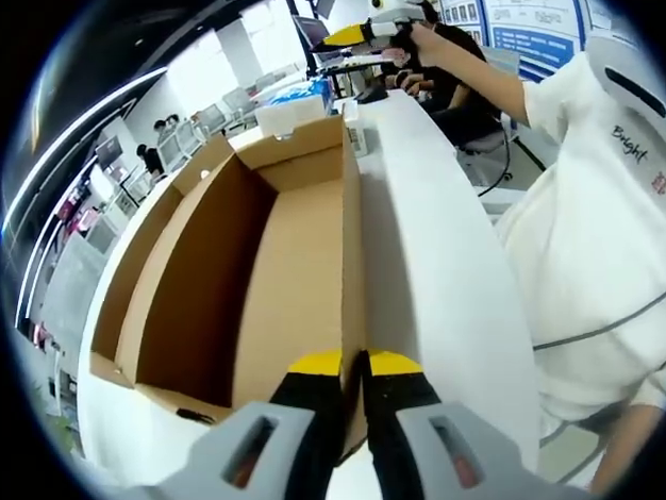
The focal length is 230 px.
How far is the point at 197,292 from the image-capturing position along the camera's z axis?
7.09 inches

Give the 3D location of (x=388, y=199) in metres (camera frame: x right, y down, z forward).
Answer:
(0.064, -0.059, 0.251)

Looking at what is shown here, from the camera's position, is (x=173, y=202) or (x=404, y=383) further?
(x=173, y=202)

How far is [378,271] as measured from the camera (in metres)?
0.198

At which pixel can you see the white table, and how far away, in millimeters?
(430,239), 200 millimeters

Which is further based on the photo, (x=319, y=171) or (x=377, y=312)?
(x=319, y=171)

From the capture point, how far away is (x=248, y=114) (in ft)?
9.775

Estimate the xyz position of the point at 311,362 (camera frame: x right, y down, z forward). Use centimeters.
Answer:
(-1.0, 4.7, 8.6)

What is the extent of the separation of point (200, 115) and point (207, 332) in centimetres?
449.1

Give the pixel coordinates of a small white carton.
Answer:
[353,133]

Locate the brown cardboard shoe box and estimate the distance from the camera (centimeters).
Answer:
(260, 261), 24.8 centimeters

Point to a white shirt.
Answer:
[600, 239]

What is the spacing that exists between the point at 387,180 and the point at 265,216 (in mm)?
171

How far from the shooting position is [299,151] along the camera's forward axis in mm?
266

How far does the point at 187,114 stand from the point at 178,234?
560.6 centimetres

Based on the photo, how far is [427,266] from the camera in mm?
185

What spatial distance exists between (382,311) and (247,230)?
19.3 centimetres

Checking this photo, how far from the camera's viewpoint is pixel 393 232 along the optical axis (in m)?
0.220

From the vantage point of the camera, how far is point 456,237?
192 millimetres

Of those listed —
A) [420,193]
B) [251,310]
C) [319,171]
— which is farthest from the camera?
[319,171]

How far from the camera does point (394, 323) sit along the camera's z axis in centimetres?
16.5
